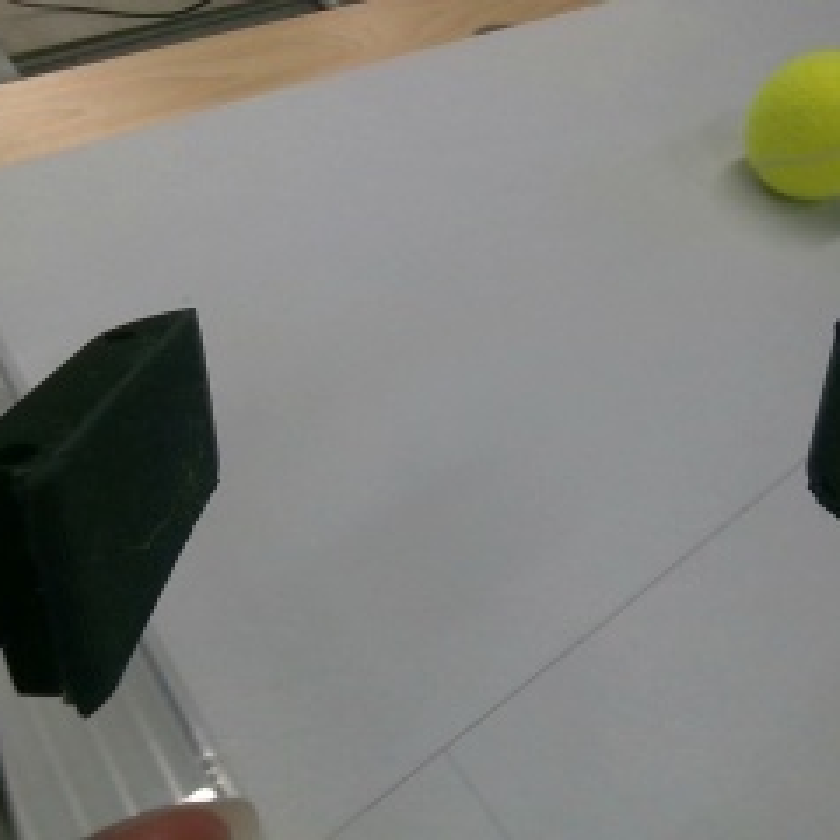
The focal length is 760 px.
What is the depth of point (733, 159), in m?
0.393
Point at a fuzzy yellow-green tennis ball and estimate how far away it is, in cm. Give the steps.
Pixel: (824, 113)
Opposite edges: (822, 50), (822, 197)
Span in pixels = 197 − 50 = 147 px
True span ≈ 6.5 cm
Distance from the camera = focal length × true span ÷ span in pixels = 760 × 6.5 ÷ 147 = 33.6 cm
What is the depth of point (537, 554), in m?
0.238
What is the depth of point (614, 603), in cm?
23.1
